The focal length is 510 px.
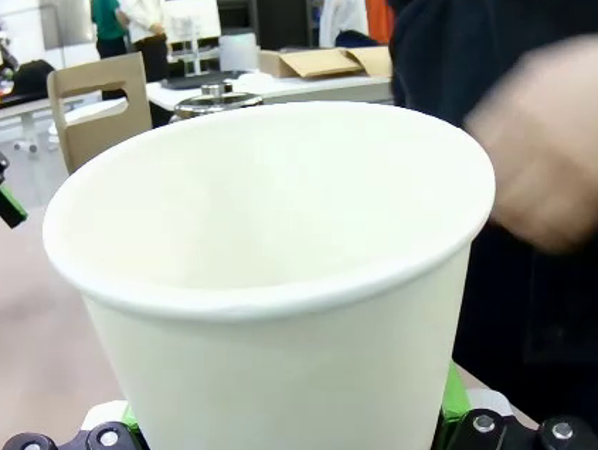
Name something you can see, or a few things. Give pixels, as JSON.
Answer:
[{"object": "cup", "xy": [277, 294]}]

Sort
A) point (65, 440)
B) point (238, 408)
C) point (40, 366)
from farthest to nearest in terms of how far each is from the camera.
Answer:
1. point (40, 366)
2. point (65, 440)
3. point (238, 408)

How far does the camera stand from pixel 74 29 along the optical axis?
5428mm

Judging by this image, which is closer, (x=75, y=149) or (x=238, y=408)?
(x=238, y=408)

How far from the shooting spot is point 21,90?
176.3cm

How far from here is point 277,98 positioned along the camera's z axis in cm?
148.3

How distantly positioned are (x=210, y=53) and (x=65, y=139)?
5003 mm

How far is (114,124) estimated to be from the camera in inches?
18.07

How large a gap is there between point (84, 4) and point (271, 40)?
2496 millimetres

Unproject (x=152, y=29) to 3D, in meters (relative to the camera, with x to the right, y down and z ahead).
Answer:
(-1.155, -1.557, 3.801)

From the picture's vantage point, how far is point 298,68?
1.656 meters

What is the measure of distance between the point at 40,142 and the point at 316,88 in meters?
1.156

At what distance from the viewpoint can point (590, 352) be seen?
1.075 ft

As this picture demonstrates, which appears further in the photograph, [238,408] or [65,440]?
[65,440]

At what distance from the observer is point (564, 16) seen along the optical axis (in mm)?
257

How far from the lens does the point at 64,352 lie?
0.406 metres

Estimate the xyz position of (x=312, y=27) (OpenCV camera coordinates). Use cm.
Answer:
(20.4, -272.4, 682.0)

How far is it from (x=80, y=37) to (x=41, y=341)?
6050mm
